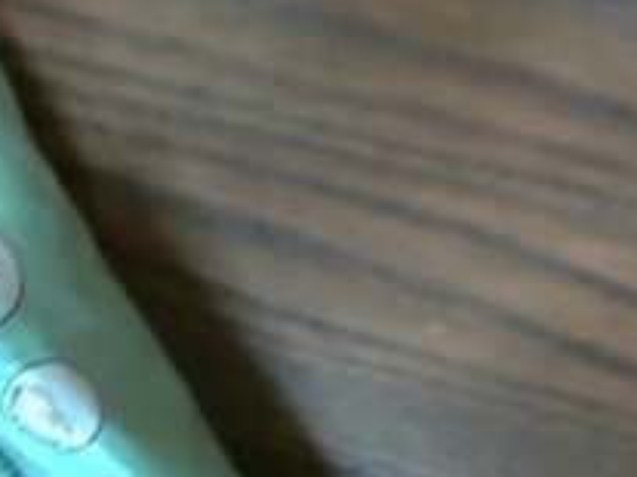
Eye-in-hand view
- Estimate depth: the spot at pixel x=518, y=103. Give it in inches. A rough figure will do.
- 5 in.
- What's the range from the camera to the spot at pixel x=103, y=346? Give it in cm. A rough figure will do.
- 13 cm.
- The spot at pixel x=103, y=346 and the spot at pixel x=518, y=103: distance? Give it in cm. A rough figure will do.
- 6 cm.
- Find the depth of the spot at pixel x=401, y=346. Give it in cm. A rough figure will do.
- 14 cm.
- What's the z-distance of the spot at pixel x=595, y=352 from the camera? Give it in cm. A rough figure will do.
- 14 cm.
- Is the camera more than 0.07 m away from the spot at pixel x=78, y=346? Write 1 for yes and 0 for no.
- 1
